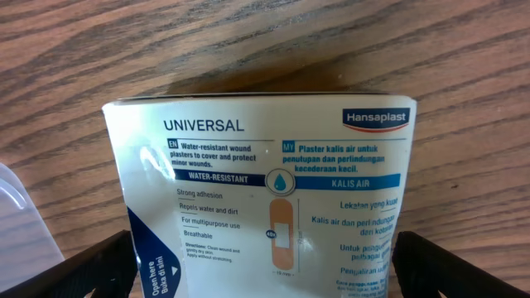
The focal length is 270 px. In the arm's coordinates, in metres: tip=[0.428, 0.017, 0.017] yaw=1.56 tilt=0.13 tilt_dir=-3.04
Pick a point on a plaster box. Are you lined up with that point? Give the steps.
Plaster box: pixel (265, 190)
Where the gripper would land: (262, 246)
Error right in the image ≈ 0.002 m
Error up in the image ≈ 0.029 m
Image right, in the arm's axes = (cos(yaw), sin(yaw)) = (cos(1.56), sin(1.56)) = (0.011, 1.000)
Image up, in the arm's axes = (-sin(yaw), cos(yaw)) = (-1.000, 0.011)
Move = error right · image right + error up · image up = 0.002 · (0.011, 1.000) + 0.029 · (-1.000, 0.011) = (-0.029, 0.002) m
Goal = tip + move = (0.428, 0.017) + (-0.029, 0.002) = (0.399, 0.019) m
Distance to move = √((-0.029)² + 0.002²) = 0.029 m
Lined up (within 0.02 m)? 0.029 ≥ 0.02, so no
